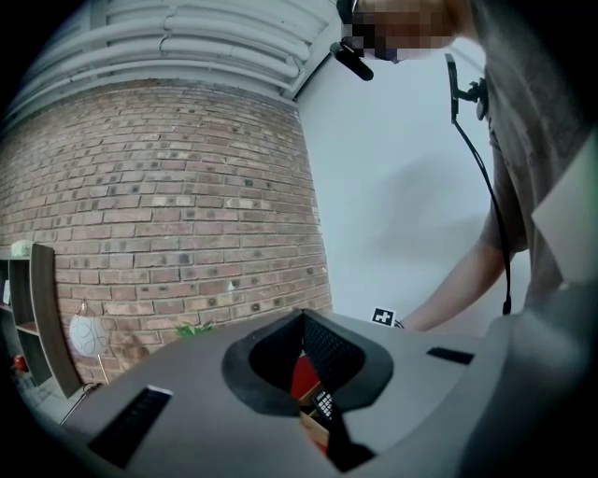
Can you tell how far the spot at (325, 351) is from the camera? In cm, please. Looks like 7.5 centimeters.
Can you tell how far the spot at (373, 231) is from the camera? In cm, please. Looks like 59.1 centimeters.
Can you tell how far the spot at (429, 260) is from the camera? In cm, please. Looks like 39.4 centimeters.
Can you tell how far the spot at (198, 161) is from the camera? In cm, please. Looks like 53.2 centimeters.
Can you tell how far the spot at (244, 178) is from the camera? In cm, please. Looks like 64.5 centimeters.
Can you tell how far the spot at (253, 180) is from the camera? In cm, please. Looks like 67.3 centimeters.
